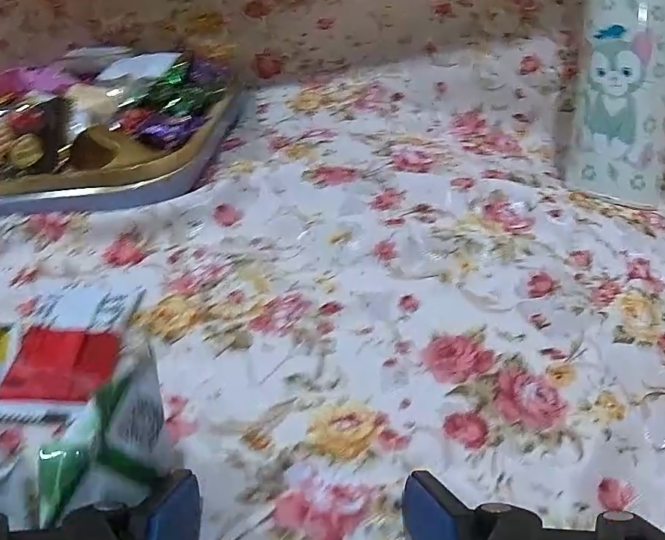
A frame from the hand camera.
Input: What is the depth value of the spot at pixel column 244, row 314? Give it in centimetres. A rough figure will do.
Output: 23
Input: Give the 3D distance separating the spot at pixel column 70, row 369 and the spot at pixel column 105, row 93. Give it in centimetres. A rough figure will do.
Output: 21
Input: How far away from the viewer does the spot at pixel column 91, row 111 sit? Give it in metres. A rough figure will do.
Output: 0.31
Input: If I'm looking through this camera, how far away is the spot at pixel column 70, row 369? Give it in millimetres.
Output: 191
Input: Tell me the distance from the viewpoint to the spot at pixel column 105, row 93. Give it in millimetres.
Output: 328
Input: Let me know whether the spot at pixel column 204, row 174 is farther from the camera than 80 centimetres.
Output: No
